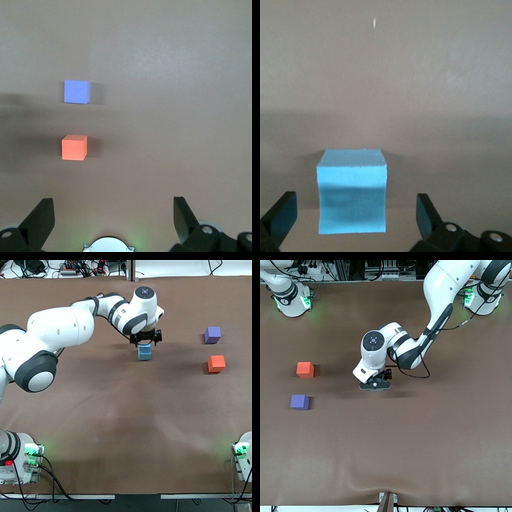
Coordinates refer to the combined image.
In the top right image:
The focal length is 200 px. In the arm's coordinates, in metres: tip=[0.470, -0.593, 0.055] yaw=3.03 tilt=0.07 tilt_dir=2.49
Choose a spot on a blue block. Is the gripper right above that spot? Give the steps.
Blue block: pixel (351, 197)
Going straight down, the gripper lands at: (357, 205)
Gap right in the picture ≈ -0.005 m
Gap up in the picture ≈ 0.007 m
Picture right, in the arm's axes = (cos(yaw), sin(yaw)) = (cos(3.03), sin(3.03)) = (-0.994, 0.111)
Picture up, in the arm's axes = (-sin(yaw), cos(yaw)) = (-0.111, -0.994)
Move = gap right × picture right + gap up × picture up = -0.005 × (-0.994, 0.111) + 0.007 × (-0.111, -0.994) = (0.004, -0.008) m
Goal = tip + move = (0.470, -0.593) + (0.004, -0.008) = (0.474, -0.601) m
Length of the move = √(0.004² + (-0.008)²) = 0.009 m
Lined up (within 0.02 m)? 0.009 < 0.02, so yes
